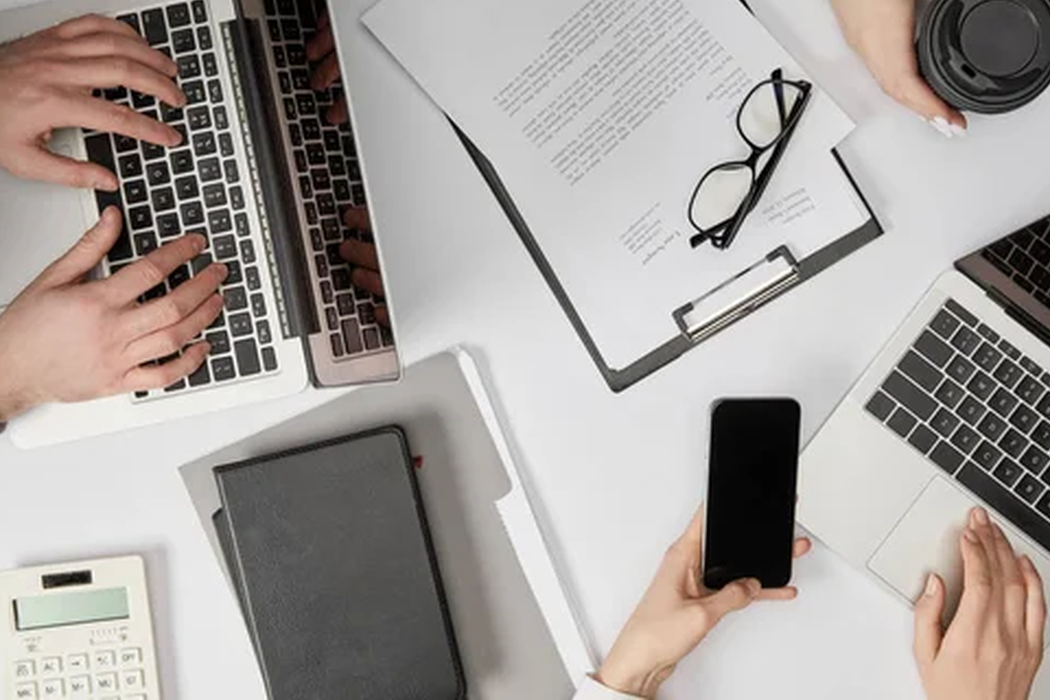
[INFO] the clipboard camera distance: 1.36m
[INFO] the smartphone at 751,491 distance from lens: 1.34m
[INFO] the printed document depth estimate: 1.36m
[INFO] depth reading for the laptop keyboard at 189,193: 1.33m
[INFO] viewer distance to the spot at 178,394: 1.32m
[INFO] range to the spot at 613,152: 1.36m
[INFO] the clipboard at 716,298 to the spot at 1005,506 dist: 0.25m
